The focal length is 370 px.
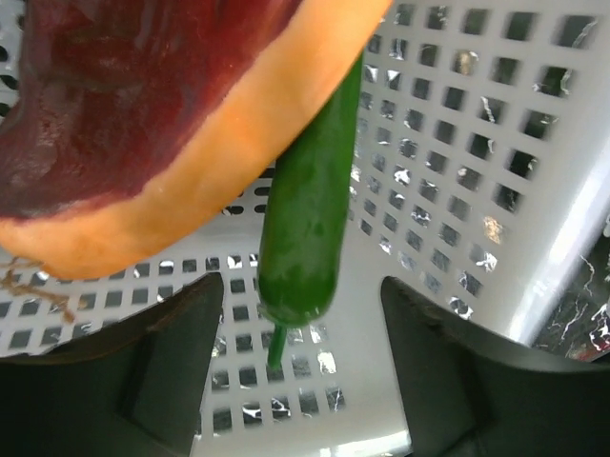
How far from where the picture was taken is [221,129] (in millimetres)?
117

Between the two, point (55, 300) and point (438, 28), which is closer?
point (438, 28)

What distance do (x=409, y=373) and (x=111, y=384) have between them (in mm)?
76

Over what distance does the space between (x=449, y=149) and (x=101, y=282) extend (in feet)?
0.48

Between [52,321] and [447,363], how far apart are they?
0.473 feet

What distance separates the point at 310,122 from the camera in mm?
122

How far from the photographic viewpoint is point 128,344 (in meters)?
0.07

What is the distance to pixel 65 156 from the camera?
115 mm

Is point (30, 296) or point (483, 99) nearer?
point (483, 99)

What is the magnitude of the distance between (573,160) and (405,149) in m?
0.06

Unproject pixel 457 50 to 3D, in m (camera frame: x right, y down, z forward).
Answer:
(0.043, -0.052, 0.106)

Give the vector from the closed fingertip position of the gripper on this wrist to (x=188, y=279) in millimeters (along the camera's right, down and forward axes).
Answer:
(-51, 2, 16)

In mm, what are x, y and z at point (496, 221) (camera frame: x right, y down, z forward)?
(55, -3, 108)

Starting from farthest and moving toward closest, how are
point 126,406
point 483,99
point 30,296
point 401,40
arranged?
point 30,296, point 401,40, point 483,99, point 126,406

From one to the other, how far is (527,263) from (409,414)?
54 mm

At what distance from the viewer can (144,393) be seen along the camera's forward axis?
2.98 inches

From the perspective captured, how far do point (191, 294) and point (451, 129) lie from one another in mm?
94

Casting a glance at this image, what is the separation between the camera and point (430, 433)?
8.7 centimetres

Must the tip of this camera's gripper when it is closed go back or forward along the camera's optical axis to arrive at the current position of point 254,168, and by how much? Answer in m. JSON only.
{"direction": "back", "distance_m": 0.020}

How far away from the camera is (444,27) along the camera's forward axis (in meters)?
0.11

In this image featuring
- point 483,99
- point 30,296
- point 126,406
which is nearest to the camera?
point 126,406

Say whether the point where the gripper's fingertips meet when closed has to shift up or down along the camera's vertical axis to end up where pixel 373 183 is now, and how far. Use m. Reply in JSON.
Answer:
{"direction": "up", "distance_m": 0.039}

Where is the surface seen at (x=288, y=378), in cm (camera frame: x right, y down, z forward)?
(-0.7, 5.5, 13.8)

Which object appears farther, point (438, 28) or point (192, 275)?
point (192, 275)

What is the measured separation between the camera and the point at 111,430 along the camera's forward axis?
67 millimetres

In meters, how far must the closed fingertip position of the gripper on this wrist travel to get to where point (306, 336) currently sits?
0.02

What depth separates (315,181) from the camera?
12.8 cm
